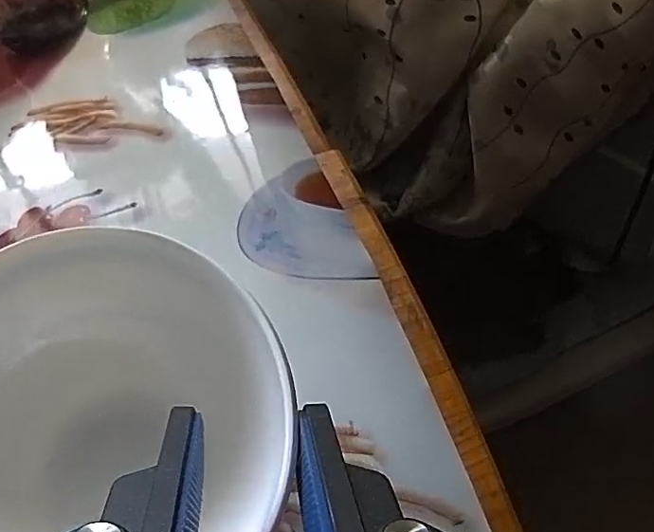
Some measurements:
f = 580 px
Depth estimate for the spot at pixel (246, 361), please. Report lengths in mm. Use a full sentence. From the viewpoint of this photo, the spot at pixel (246, 361) is 128 mm away.
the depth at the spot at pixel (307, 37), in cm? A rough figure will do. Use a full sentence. The depth of the spot at pixel (307, 37) is 45 cm.
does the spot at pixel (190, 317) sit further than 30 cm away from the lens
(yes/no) no
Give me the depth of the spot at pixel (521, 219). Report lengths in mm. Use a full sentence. The z-distance from the camera to the spot at pixel (521, 219) is 523 mm.
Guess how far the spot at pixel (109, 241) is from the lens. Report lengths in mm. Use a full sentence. The camera sees the spot at pixel (109, 241) at a depth of 144 mm.
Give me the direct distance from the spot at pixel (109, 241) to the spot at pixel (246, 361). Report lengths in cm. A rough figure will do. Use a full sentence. The Euclidean distance from the spot at pixel (109, 241) to the spot at pixel (246, 361) measures 5 cm.
